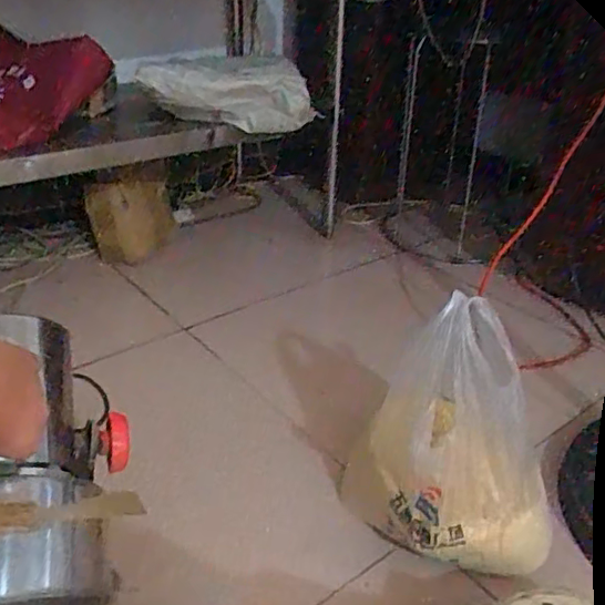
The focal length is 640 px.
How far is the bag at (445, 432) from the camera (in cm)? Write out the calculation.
Endpoints: (456, 289), (456, 566)
True size ≈ 31.3 cm
Apparent size = 566 - 289 = 277 px
Distance from the camera = focal length × true size / apparent size = 640 × 31.3 / 277 = 72.3 cm
